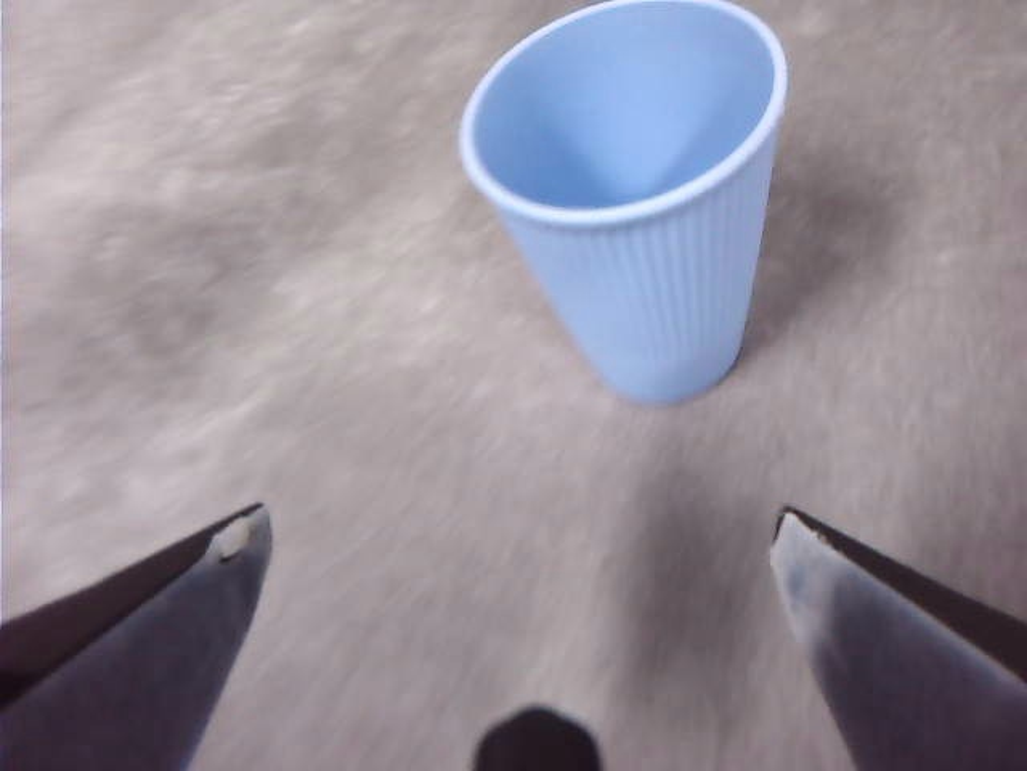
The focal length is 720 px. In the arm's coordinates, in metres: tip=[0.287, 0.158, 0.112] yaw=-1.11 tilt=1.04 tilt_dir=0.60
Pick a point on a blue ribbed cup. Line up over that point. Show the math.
Blue ribbed cup: at (618, 135)
Where the gripper would land: (604, 675)
Offset right in the image ≈ 0.025 m
Offset up in the image ≈ 0.140 m
Image right, in the arm's axes = (cos(yaw), sin(yaw)) = (cos(-1.11), sin(-1.11)) = (0.445, -0.896)
Image up, in the arm's axes = (-sin(yaw), cos(yaw)) = (0.896, 0.445)
Move = offset right × image right + offset up × image up = 0.025 × (0.445, -0.896) + 0.140 × (0.896, 0.445) = (0.137, 0.040) m
Goal = tip + move = (0.287, 0.158) + (0.137, 0.040) = (0.424, 0.198) m
Distance to move = √(0.137² + 0.040²) = 0.143 m
Lined up before moving (within 0.02 m)? 0.143 ≥ 0.02, so no
